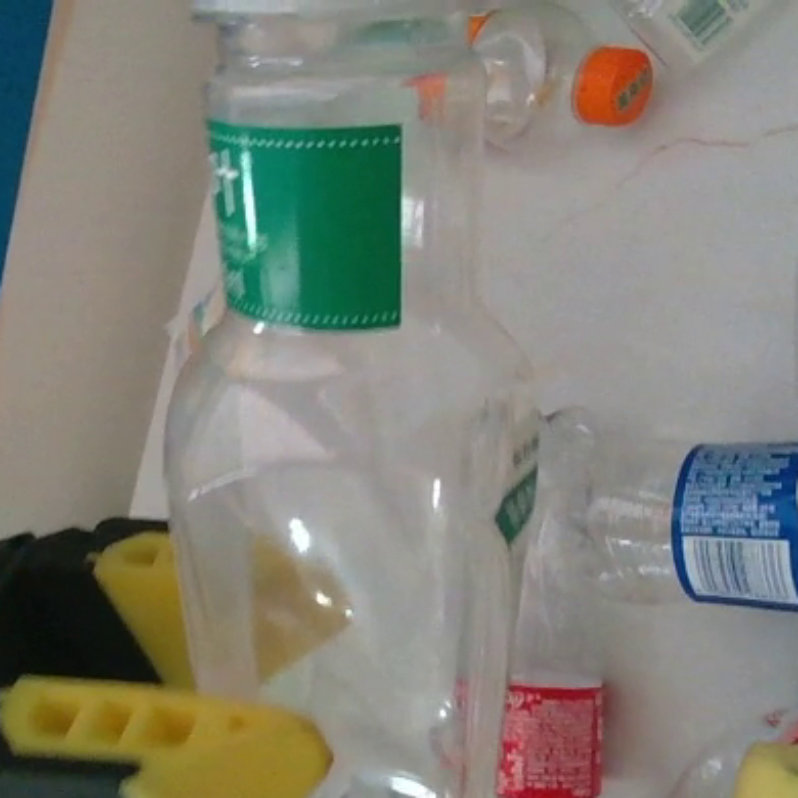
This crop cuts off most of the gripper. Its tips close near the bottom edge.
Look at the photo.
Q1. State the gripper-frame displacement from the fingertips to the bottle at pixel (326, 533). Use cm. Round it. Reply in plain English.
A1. That's 0 centimetres left, 1 centimetre up and 4 centimetres forward.

